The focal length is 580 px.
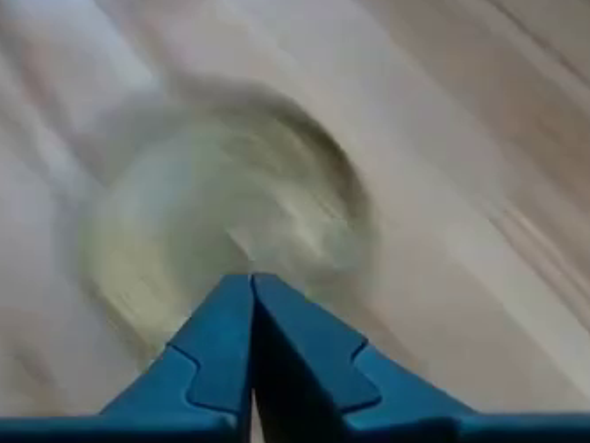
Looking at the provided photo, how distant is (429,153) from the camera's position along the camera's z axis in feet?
0.723

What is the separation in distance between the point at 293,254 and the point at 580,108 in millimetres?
125

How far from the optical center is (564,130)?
23.0cm

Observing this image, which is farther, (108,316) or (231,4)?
(231,4)

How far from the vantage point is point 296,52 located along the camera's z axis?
0.232m

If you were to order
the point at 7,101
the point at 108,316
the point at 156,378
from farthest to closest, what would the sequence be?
1. the point at 7,101
2. the point at 108,316
3. the point at 156,378

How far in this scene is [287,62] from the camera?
0.230 metres

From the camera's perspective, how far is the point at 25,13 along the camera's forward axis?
228 mm

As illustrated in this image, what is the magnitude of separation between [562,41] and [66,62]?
20.0 cm

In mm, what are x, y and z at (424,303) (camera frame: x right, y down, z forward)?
(41, 27, 198)

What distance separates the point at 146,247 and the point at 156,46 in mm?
87

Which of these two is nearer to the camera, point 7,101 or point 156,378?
point 156,378

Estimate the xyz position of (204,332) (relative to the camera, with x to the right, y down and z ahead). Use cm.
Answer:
(-1.3, 1.5, 7.9)

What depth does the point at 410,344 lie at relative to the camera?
193 mm

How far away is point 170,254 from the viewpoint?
7.69 inches

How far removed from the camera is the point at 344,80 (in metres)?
0.229

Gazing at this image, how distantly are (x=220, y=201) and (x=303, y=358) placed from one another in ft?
0.450
